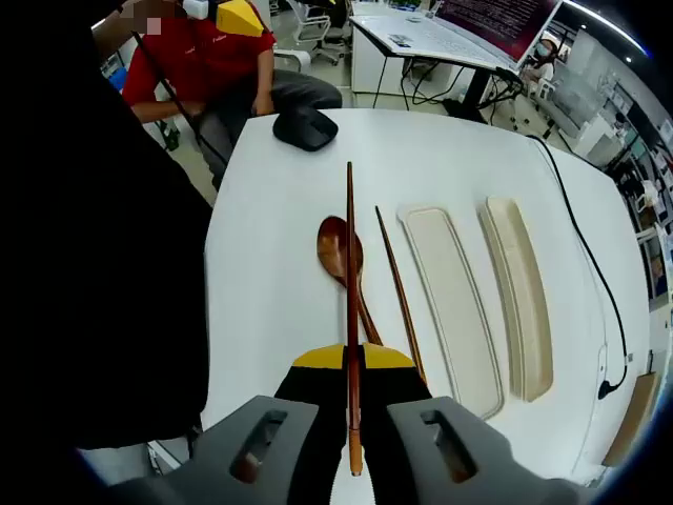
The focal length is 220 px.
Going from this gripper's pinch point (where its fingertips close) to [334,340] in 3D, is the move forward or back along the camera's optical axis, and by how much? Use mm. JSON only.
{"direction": "forward", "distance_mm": 53}

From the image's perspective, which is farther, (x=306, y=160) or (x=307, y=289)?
(x=306, y=160)

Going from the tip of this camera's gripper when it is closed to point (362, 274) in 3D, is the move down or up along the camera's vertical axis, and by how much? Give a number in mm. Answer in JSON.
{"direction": "up", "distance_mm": 30}

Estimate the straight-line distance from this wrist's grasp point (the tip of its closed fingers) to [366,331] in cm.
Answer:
5.5

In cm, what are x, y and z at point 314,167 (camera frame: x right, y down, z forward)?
(-4.0, -9.5, 25.6)

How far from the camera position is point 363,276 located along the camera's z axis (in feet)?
0.67

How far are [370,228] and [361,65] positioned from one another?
5.753 ft

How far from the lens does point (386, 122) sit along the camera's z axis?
0.968ft

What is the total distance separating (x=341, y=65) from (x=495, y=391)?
2.68 meters

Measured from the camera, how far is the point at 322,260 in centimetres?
20.1

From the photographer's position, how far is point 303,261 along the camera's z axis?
0.686ft

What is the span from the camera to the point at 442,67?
4.500 feet

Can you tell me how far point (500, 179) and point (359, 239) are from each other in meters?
0.23

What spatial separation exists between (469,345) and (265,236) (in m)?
0.23

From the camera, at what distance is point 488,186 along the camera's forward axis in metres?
0.25

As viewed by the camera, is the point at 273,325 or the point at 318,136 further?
the point at 318,136

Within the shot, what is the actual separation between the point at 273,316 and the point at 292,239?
78 mm

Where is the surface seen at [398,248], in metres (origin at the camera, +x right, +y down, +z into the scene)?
(0.049, 0.002, 0.215)

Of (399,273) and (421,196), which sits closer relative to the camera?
(399,273)

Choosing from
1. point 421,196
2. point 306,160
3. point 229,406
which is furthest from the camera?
point 306,160

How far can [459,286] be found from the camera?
19.9cm

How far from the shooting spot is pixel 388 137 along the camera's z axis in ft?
0.92

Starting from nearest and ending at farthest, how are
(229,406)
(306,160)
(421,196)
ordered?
(229,406)
(421,196)
(306,160)

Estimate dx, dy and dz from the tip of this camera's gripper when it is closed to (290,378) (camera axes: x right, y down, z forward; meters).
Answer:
(-0.035, -0.001, -0.049)

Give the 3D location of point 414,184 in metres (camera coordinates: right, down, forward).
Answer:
(0.079, -0.073, 0.247)

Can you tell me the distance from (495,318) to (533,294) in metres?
0.06

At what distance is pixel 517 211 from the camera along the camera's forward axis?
0.698 ft
